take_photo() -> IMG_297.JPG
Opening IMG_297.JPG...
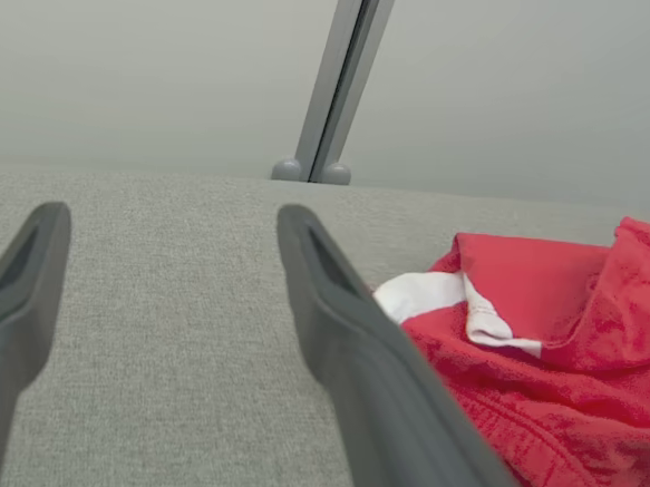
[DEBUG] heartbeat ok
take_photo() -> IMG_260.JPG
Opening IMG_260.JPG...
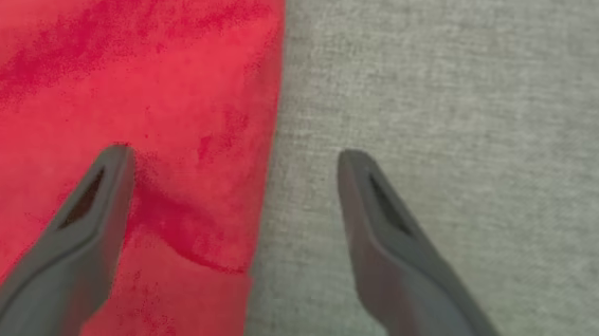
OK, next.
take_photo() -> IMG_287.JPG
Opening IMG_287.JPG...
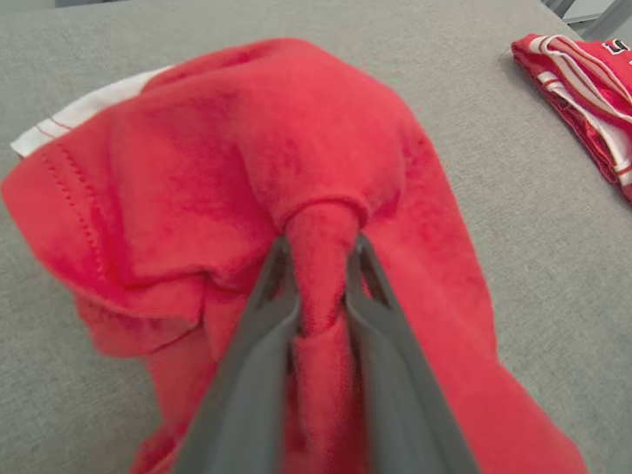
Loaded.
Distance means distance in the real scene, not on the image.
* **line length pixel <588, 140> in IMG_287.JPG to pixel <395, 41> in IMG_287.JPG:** 6.8 in
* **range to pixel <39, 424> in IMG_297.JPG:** 8.1 in
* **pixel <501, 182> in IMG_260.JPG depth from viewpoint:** 5.0 in
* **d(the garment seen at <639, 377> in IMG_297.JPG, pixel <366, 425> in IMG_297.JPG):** 8.9 in
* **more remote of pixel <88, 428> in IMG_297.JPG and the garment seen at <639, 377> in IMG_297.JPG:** the garment seen at <639, 377> in IMG_297.JPG
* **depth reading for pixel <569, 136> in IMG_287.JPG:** 13.1 in
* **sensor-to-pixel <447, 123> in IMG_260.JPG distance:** 5.2 in
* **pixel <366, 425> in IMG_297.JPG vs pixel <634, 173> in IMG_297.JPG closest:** pixel <366, 425> in IMG_297.JPG
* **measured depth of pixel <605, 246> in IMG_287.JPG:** 11.3 in
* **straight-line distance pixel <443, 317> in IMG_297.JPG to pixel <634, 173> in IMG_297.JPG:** 30.0 in
